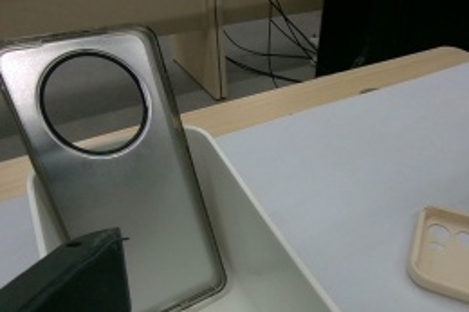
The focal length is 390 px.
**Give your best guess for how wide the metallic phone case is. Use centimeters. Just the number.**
7.6

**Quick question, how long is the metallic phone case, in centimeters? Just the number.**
16.3

